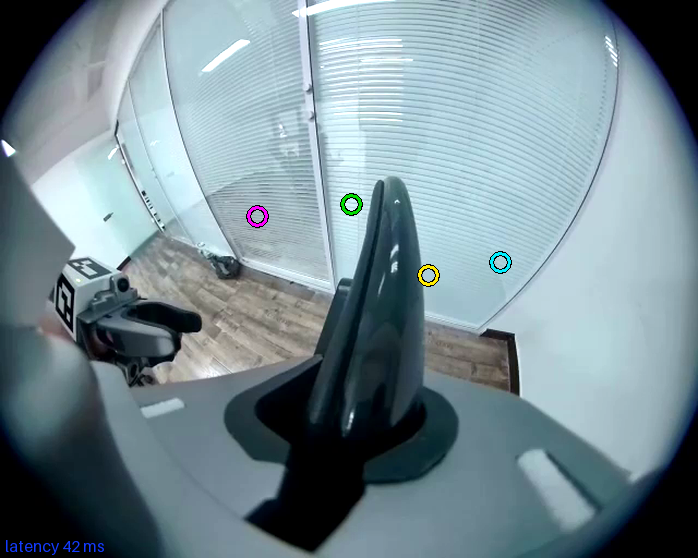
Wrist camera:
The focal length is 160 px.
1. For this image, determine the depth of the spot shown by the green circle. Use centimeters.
71.8 centimeters
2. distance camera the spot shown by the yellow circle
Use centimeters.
83.9 centimeters
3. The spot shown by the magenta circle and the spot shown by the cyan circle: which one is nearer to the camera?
the spot shown by the cyan circle
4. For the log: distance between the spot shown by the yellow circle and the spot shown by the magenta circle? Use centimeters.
112.4 centimeters
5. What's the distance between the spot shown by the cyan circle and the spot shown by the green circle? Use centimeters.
75.6 centimeters
